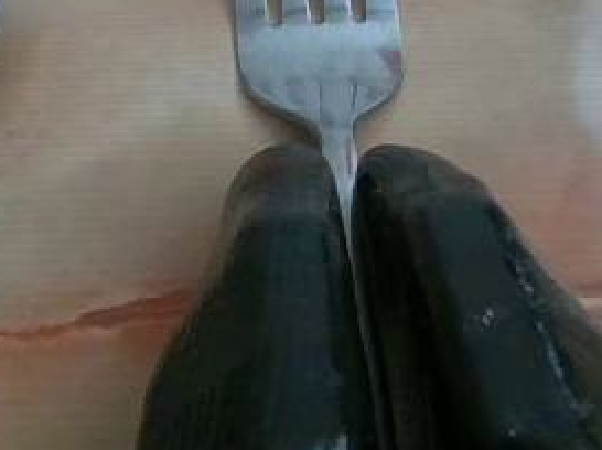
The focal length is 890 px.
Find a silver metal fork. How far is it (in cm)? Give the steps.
Pixel: (323, 71)
Opposite edges: (237, 20), (398, 14)
Size in pixels = sqrt((398 - 237)**2 + (20 - 14)**2) = 161 px
True size ~ 2.3 cm
Distance = focal length * true size / size in pixels = 890 * 2.3 / 161 = 12.7 cm
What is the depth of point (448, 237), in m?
0.08
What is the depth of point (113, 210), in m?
0.11
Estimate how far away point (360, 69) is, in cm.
12.1
